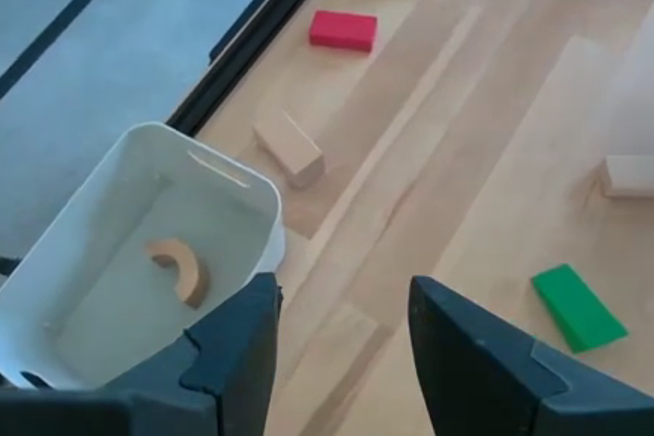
Q: In comparison with the white bin located at 83,313, is the red block located at 345,30 positioned left or right in the photo?
A: right
Q: Is the tan wooden block located at 284,140 narrow enough for the robot's fingers, which open to 5 centimetres? True or false?
A: True.
Q: Which is it in the photo: is the tan wooden block located at 284,140 to the left or to the right of the white bin located at 83,313?
A: right
Q: Toward the white bin located at 83,313 in the image: is the red block located at 345,30 moved up or down?
A: down
Q: Is the white bin located at 83,313 located up or down from the tan wooden block located at 284,140, as seen in the picture?
A: down
